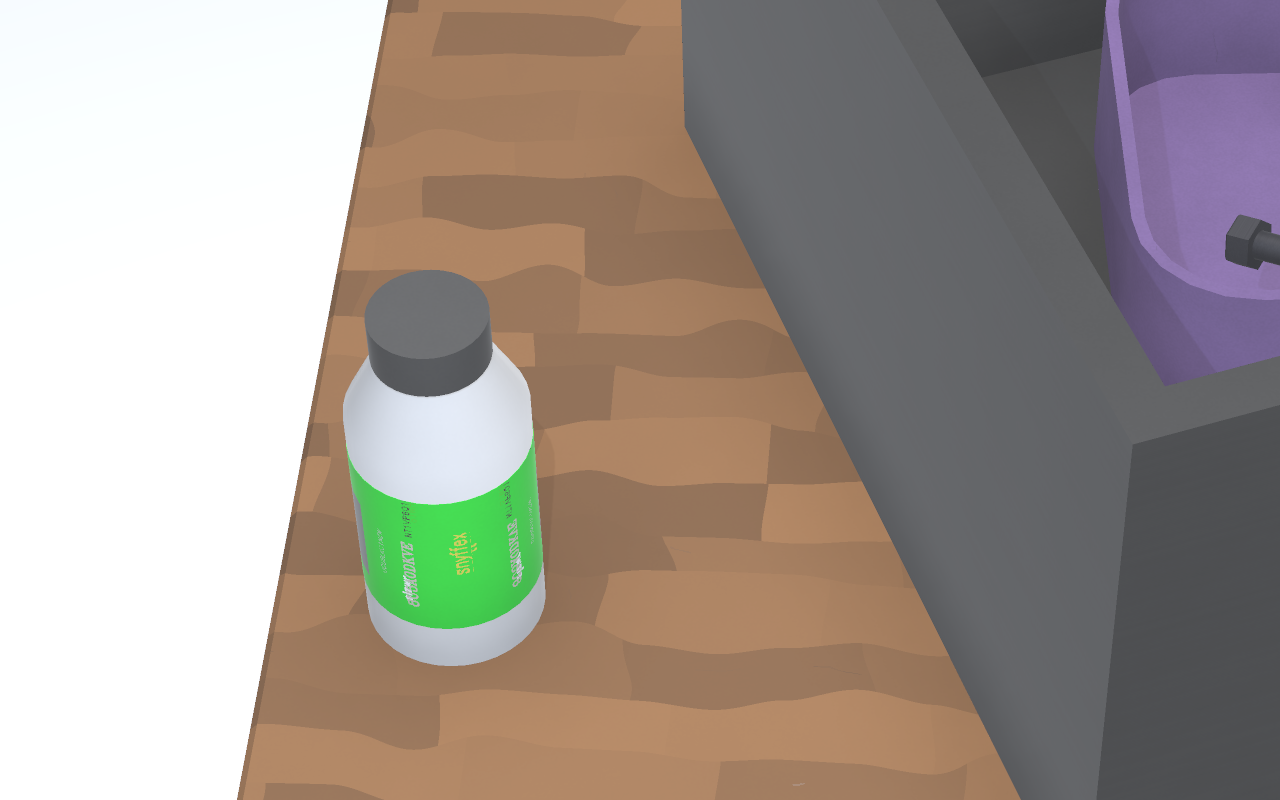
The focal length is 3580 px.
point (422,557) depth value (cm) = 88.7
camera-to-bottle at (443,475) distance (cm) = 86.5
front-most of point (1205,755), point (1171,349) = point (1205,755)
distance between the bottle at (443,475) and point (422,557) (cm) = 3.1
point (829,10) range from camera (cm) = 87.2
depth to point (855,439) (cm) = 95.2
